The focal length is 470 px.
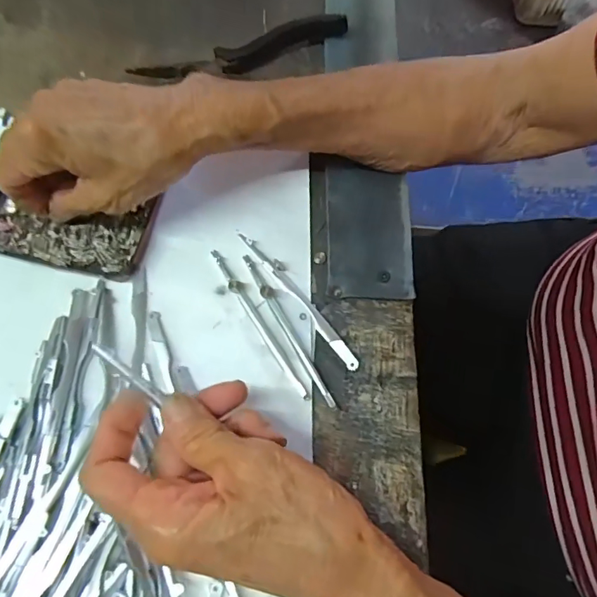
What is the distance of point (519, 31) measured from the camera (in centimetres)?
127.8

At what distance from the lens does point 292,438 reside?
0.246 metres

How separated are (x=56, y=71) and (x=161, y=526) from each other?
12.46 inches

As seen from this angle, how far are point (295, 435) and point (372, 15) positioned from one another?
30.7cm

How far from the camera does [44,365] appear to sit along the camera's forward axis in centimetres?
24.8

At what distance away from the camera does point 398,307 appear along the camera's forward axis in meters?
0.274

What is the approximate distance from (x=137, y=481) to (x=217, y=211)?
0.170 m

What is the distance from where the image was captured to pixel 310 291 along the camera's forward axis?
27.4cm

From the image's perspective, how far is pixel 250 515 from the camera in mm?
161

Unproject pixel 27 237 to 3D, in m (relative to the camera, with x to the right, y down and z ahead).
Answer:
(-0.160, -0.036, 0.280)

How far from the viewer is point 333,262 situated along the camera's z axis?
0.908 feet

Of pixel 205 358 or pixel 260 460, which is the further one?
pixel 205 358

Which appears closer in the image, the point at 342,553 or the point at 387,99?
the point at 342,553

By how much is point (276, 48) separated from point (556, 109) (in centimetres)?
18.7

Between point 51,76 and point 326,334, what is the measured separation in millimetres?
266

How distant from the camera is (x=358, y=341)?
0.880 ft

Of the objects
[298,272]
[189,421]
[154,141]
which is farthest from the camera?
[298,272]

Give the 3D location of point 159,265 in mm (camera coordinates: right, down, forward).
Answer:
(-82, -20, 279)

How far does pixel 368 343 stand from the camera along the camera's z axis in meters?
0.268

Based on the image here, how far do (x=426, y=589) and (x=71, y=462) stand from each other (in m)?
0.173

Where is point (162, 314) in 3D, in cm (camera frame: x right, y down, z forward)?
(-7.7, 0.9, 26.8)

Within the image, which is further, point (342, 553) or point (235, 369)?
point (235, 369)

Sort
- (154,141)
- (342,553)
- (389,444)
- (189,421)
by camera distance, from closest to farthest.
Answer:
1. (342,553)
2. (189,421)
3. (154,141)
4. (389,444)
